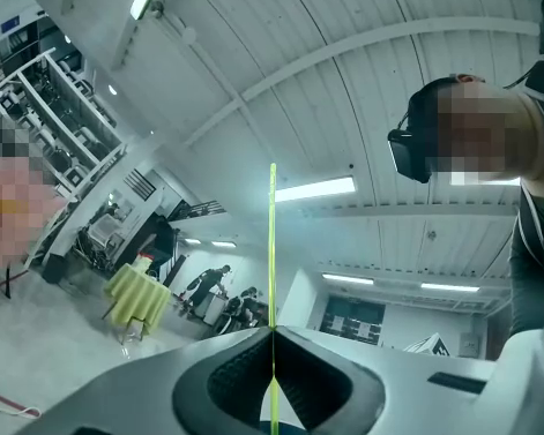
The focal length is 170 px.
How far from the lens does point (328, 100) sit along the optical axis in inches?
65.69

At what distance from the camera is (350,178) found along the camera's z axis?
71.48 inches

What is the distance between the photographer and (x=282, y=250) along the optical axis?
4491mm

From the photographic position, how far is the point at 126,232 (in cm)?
380.3

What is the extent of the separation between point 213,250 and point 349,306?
5.06m

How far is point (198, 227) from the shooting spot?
603.9 cm

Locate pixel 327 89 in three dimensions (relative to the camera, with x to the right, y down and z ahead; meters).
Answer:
(0.558, -1.318, 1.582)

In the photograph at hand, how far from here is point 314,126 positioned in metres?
1.95

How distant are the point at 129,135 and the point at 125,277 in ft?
20.85

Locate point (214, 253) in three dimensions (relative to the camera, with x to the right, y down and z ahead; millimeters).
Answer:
(-2072, 1252, 5951)

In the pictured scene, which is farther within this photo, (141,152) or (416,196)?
(141,152)

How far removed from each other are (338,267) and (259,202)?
102.64 inches

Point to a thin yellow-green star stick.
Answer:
[272, 254]

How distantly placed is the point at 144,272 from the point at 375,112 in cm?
309.7

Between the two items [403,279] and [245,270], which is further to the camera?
[245,270]

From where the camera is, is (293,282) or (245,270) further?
(245,270)

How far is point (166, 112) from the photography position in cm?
251.1

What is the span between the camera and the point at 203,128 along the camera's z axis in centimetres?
234.4
